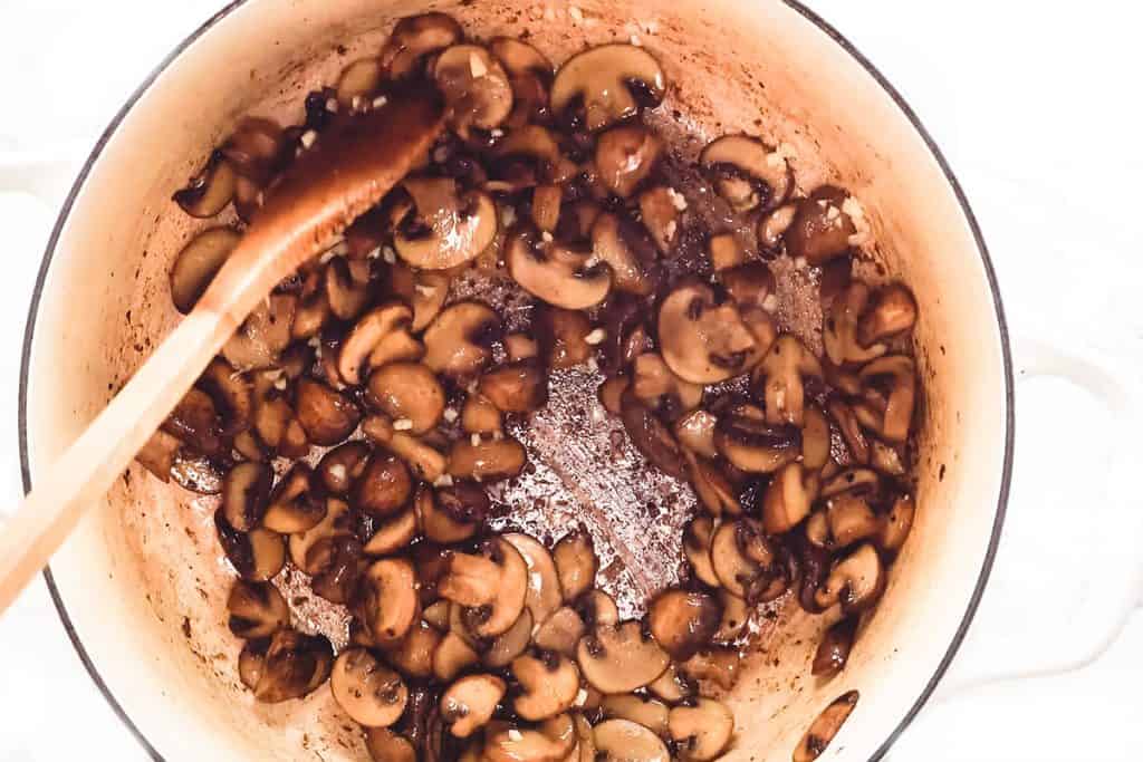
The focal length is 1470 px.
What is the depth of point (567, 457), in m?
0.427
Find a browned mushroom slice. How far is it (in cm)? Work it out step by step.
Position in the image: (607, 85)
Edges: (551, 99), (662, 70)
Size in pixels = √((662 − 551)² + (99 − 70)²) = 115 px
Physical size ≈ 3.2 cm
Depth = focal length × physical size ÷ size in pixels = 1470 × 3.2 ÷ 115 = 40.9 cm
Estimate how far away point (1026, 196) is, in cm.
40.4
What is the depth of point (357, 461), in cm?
41.7
